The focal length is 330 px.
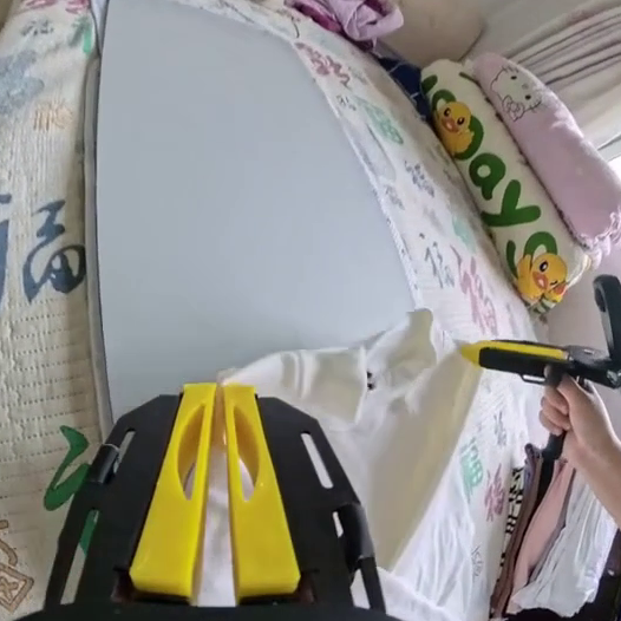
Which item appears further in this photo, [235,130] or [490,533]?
[490,533]

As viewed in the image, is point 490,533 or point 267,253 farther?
point 490,533

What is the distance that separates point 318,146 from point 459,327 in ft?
1.466

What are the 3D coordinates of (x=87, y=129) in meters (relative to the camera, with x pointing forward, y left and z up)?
(0.310, 0.241, 0.232)

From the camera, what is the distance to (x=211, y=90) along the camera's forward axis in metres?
0.462

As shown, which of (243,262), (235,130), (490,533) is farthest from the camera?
(490,533)

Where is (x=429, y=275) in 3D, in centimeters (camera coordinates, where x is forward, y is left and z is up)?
(67.1, -24.0, 7.5)

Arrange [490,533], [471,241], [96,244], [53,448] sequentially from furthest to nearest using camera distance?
1. [471,241]
2. [490,533]
3. [96,244]
4. [53,448]

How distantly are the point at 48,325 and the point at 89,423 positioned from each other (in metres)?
0.094

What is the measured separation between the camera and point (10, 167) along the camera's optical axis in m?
0.242

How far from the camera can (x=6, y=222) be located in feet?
0.738

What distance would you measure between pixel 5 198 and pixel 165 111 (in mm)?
236

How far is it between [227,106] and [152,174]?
8.75 inches

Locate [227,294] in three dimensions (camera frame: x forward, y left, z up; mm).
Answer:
(326, 81, 17)

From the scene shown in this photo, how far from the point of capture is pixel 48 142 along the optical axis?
10.95 inches

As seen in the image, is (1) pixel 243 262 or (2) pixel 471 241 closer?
(1) pixel 243 262

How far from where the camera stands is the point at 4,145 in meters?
0.244

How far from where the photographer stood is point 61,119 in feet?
0.974

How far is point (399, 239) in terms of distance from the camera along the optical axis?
0.638m

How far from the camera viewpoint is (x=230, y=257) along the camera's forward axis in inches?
13.66

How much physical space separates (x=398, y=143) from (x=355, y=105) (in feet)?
0.515

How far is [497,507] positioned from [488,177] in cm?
108.9

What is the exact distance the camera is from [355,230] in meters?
0.535
